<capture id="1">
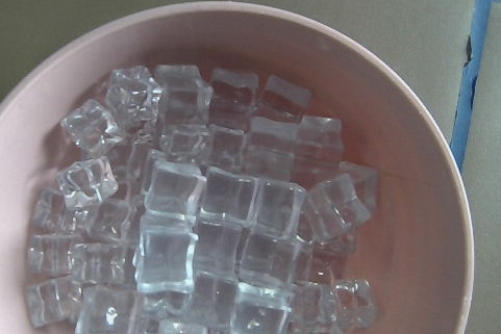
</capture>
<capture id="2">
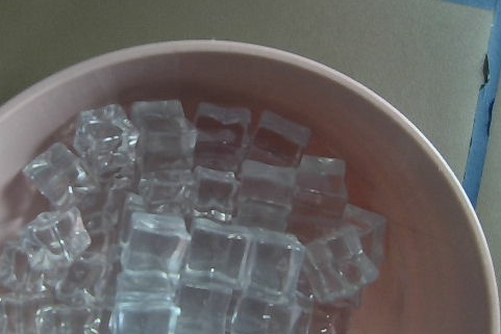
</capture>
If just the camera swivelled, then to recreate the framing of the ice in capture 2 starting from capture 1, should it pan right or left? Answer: left
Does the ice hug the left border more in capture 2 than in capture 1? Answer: no
